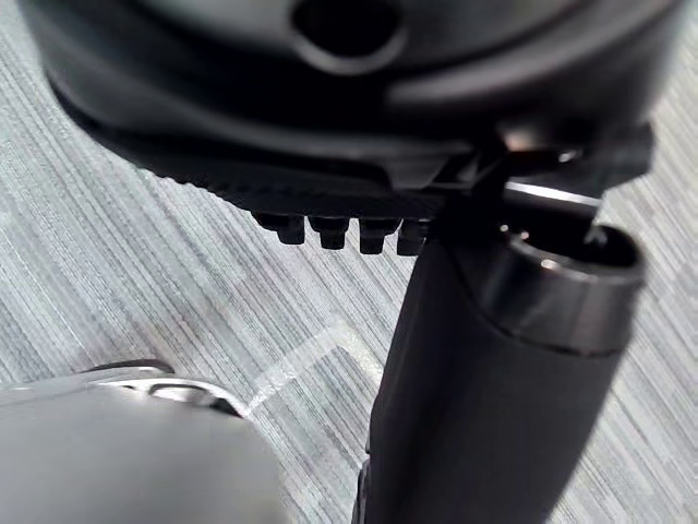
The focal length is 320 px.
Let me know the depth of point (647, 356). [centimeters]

81.7

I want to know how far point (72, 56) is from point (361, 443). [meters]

0.587

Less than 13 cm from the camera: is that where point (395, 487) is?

Yes

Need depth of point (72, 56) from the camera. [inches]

2.5

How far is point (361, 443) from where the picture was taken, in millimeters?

551

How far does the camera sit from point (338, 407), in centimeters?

54.9

